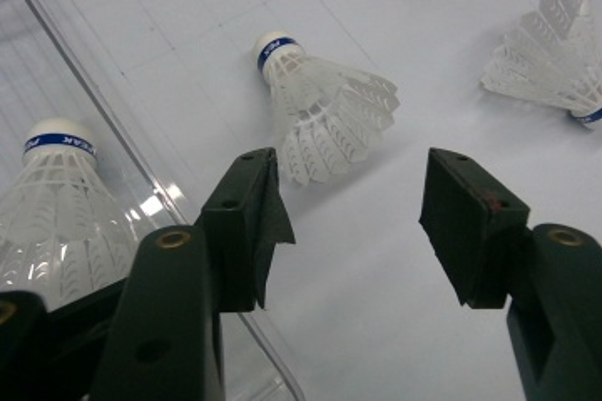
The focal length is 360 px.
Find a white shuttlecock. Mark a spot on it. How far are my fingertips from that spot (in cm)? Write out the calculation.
Where the fingertips would meet: at (351, 185), depth: about 10.8 cm
White shuttlecock: at (357, 104), depth: about 18.7 cm
Ahead = object depth - fingertip depth = 18.7 - 10.8 = 7.9 cm
Right of the fingertips: about 0.7 cm
Down from the fingertips: about -4.5 cm
Distance = sqrt(ahead^2 + right^2 + down^2) = sqrt(7.9^2 + 0.7^2 + (-4.5)^2) = 9.1 cm
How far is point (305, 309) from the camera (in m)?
0.175
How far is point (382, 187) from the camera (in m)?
0.196
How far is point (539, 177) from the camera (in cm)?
20.9
